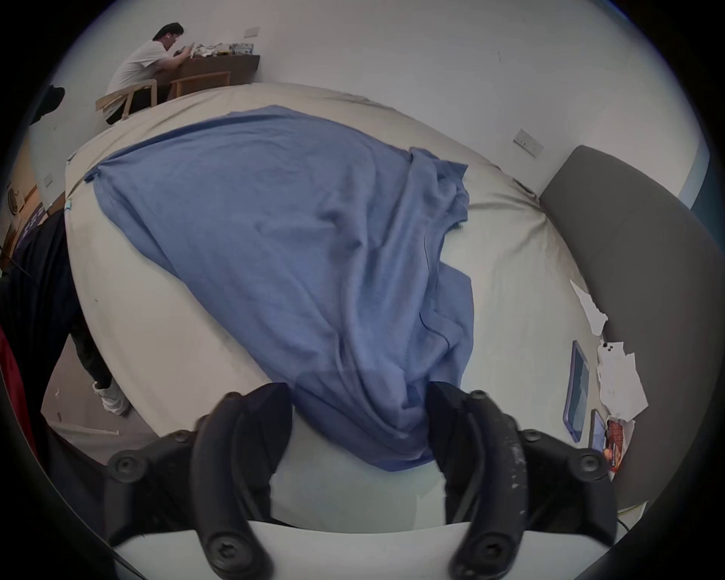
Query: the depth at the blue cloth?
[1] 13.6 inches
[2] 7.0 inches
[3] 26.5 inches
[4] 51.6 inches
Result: [2] 7.0 inches
